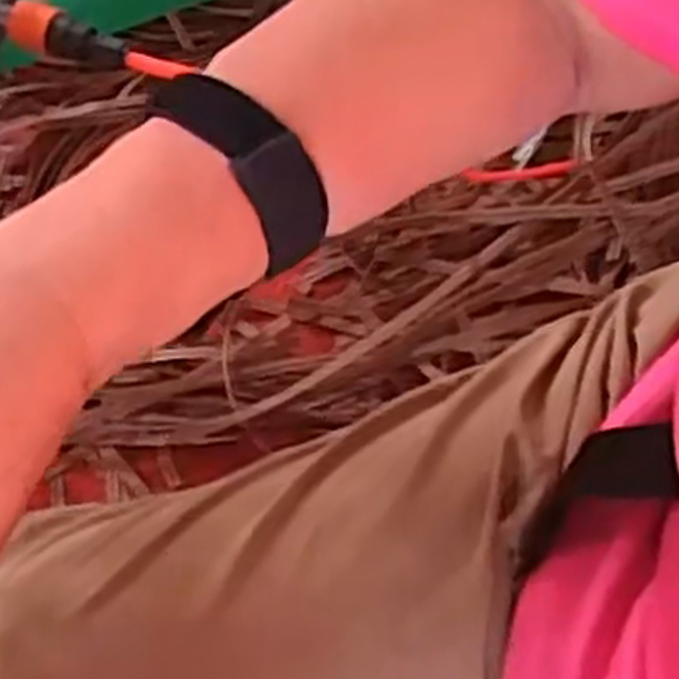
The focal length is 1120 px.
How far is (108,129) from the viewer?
117.4 centimetres

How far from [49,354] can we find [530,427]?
240mm

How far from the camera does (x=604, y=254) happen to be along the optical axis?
106.4 centimetres

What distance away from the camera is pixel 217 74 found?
0.34m

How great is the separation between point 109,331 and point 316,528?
184 mm

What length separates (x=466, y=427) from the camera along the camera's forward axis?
0.48 metres

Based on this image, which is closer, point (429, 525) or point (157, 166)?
point (157, 166)

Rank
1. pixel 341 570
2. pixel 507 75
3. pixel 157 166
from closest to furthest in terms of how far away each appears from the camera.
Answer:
pixel 157 166, pixel 507 75, pixel 341 570

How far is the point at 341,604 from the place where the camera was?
0.44 metres

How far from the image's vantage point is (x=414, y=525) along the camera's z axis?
0.46 m

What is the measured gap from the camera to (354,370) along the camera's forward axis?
1024mm

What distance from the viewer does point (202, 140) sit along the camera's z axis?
12.58 inches

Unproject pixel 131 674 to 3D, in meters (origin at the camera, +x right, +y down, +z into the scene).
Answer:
(-0.076, 0.119, 0.426)

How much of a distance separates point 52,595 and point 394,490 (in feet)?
0.46

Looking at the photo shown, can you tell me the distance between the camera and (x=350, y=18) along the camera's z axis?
0.35 metres

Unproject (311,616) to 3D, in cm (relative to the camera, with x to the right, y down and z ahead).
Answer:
(-1.1, 9.9, 43.5)

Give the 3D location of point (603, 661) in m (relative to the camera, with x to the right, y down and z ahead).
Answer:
(0.082, 0.099, 0.385)

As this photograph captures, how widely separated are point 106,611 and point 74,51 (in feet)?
0.93

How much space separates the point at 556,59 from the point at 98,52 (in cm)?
28.2

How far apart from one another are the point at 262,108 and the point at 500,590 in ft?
0.72

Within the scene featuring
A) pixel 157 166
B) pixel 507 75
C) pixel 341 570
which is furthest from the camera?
pixel 341 570

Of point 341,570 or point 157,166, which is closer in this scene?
point 157,166
